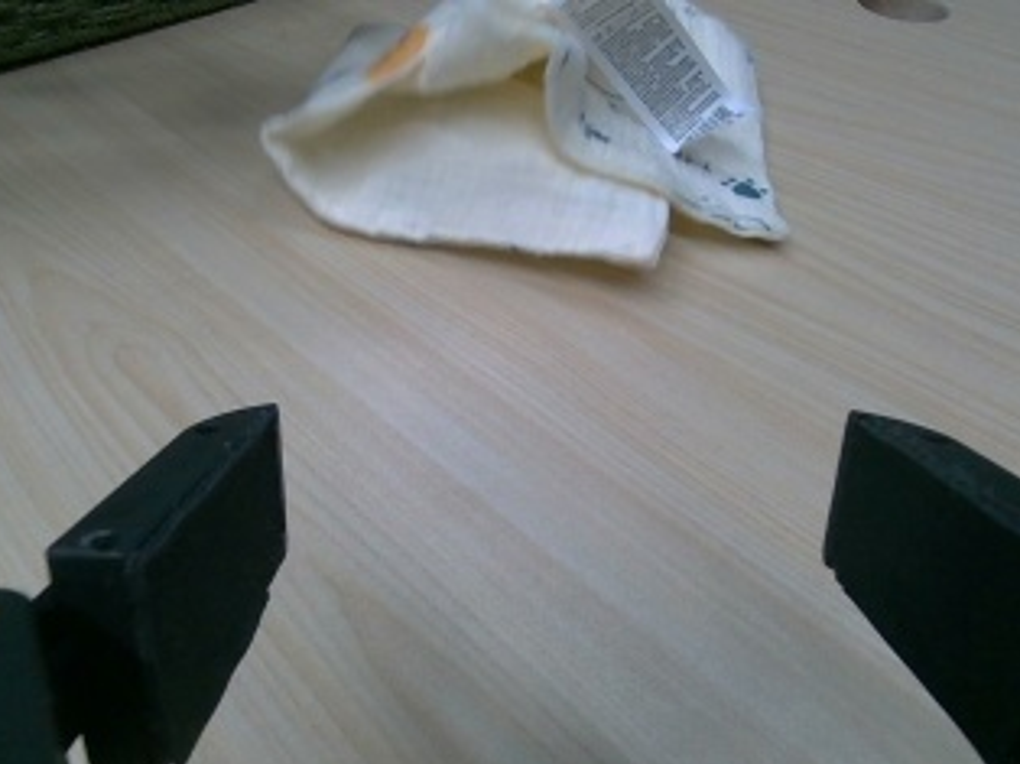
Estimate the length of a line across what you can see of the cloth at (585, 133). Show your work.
True size ≈ 19.5 cm
Opposite edges: (264, 133), (761, 133)
Size in the image = 761 − 264 = 497 px
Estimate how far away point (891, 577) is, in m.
0.083
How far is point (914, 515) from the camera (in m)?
0.079
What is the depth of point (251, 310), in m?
0.218
